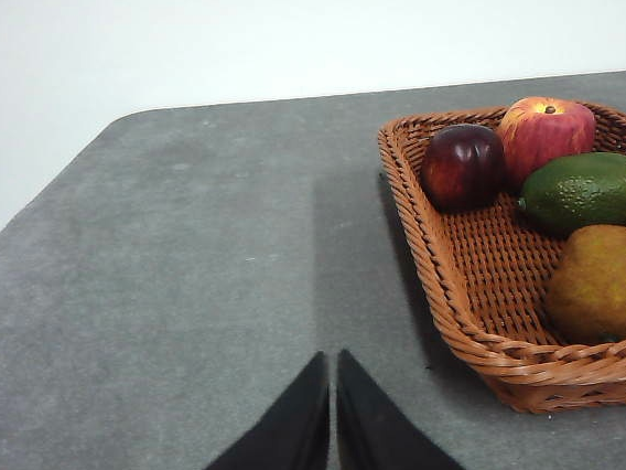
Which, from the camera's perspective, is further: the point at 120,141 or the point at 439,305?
the point at 120,141

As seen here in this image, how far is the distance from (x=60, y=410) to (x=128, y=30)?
53.3 cm

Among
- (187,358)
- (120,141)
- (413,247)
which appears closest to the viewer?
(413,247)

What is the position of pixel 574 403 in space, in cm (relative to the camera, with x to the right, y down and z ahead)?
(12.2, 7.8, 22.8)

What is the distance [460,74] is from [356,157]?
0.273 m

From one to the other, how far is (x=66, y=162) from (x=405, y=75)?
1.637 ft

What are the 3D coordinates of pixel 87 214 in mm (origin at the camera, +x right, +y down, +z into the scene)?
(-200, -18, 457)

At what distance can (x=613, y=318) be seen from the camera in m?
0.230

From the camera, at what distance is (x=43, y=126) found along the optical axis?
717mm

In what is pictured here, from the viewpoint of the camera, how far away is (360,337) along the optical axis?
0.293 meters

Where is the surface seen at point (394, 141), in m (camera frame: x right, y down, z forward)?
(0.062, -0.071, 0.382)

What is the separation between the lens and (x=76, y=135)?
2.377 feet

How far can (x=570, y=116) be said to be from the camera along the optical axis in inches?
13.92

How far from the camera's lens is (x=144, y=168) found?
0.539 metres

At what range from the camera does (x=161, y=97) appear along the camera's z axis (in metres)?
0.699

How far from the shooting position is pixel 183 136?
620mm

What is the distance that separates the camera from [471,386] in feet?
0.835

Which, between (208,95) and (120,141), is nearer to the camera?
(120,141)

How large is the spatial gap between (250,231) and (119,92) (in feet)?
1.320

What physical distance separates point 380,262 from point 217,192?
0.190 metres

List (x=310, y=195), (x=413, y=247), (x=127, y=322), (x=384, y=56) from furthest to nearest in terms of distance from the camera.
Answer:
1. (x=384, y=56)
2. (x=310, y=195)
3. (x=127, y=322)
4. (x=413, y=247)

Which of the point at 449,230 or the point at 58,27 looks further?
the point at 58,27
